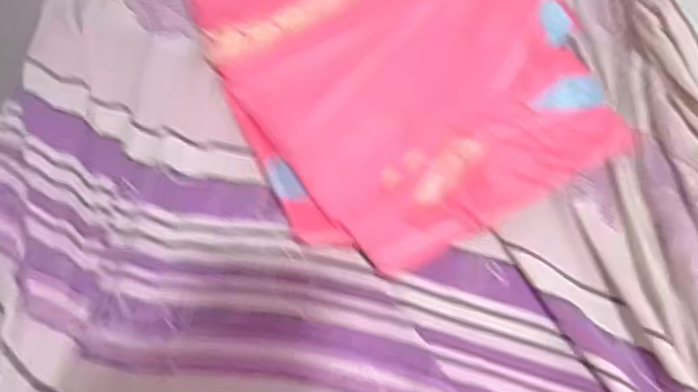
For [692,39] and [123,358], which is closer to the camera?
[123,358]

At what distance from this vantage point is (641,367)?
1.857 ft

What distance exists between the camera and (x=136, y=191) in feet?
2.038

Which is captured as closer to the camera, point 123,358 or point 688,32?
point 123,358

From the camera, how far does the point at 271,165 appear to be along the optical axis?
1.975ft

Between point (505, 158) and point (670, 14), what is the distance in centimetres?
22.8

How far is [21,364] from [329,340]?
0.814ft

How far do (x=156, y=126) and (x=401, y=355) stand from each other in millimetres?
324

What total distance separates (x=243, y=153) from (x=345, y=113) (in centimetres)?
11.8

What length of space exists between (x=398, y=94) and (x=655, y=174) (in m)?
0.265

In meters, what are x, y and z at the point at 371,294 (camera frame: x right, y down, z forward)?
(0.023, 0.090, 0.604)

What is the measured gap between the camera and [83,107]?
2.110ft

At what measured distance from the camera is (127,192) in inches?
24.38

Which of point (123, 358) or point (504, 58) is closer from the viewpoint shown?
point (123, 358)

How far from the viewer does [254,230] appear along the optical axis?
625 millimetres

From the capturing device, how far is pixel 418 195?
1.996ft

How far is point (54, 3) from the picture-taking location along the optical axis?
733 mm

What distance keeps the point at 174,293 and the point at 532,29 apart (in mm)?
426

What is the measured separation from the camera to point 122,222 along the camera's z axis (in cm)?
60.6

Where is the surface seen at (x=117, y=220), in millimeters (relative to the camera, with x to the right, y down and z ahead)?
(-208, 21, 605)

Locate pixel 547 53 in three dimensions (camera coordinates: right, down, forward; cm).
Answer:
(20.1, -14.4, 63.4)
